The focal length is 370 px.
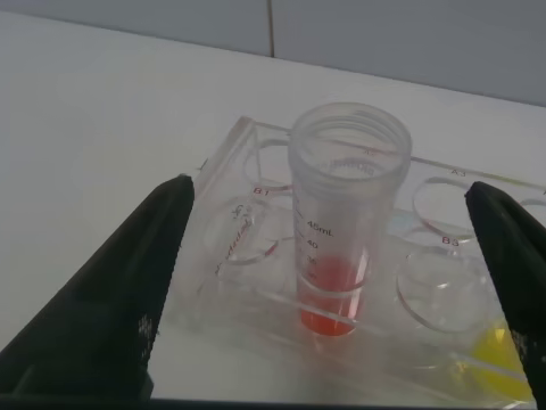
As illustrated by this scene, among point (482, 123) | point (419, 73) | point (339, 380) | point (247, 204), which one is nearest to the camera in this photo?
point (339, 380)

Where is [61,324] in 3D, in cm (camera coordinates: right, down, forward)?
(-4.0, 2.3, 7.3)

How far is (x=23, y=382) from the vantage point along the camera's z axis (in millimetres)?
63

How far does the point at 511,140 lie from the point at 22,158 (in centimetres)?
36.9

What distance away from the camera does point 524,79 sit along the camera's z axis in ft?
0.905

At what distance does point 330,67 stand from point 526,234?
0.907ft

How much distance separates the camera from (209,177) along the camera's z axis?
0.266 m

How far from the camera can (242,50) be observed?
1.171 feet

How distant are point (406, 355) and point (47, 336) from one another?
0.493ft

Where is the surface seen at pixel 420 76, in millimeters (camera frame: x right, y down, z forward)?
(126, -109, 307)

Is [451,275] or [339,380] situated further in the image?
[451,275]

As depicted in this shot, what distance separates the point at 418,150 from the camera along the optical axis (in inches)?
10.26

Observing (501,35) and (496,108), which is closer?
(501,35)

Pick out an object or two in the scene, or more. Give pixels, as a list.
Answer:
- red tube (341, 216)
- clear tube rack (243, 244)

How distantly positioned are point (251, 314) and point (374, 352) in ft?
0.211

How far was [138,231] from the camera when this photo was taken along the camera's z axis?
9.5cm

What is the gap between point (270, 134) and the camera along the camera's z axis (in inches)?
11.39

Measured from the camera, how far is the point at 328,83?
12.58 inches
